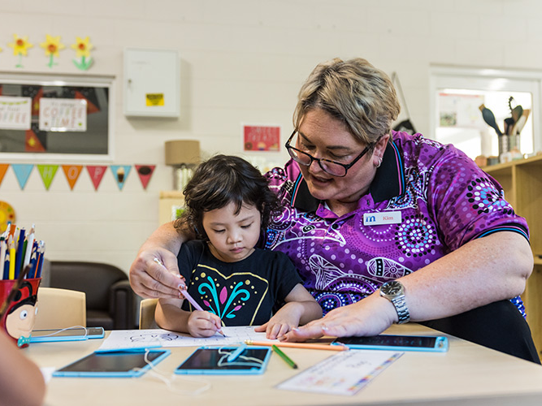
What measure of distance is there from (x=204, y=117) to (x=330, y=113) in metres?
3.29

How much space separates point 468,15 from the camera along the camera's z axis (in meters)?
5.05

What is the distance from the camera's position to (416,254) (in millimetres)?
1488

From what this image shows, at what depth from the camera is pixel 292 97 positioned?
4796 millimetres

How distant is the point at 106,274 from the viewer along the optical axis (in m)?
4.27

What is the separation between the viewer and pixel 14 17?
4439 millimetres

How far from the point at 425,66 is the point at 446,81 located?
279 mm

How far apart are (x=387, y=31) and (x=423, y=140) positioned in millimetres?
3583

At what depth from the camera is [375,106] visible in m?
1.49

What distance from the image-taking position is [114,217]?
453cm

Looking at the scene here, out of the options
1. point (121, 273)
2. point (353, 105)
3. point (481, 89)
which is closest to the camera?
point (353, 105)

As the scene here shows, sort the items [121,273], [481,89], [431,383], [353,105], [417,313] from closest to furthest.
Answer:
[431,383], [417,313], [353,105], [121,273], [481,89]

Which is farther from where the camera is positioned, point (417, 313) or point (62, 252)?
point (62, 252)

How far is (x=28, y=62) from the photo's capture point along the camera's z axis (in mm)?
4446

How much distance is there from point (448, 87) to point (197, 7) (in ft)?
7.57

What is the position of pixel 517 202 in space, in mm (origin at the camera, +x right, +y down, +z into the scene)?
(1494, -2, 3457)

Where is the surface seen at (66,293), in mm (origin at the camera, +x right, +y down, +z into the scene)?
(-601, 266, 1682)

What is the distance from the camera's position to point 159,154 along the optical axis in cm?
458

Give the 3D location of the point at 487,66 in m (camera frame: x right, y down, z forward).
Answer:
(1.93, -1.21, 5.08)

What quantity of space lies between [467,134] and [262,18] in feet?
6.78

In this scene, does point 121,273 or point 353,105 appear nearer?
point 353,105

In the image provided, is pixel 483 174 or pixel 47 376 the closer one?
pixel 47 376

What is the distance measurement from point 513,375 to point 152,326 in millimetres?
1022
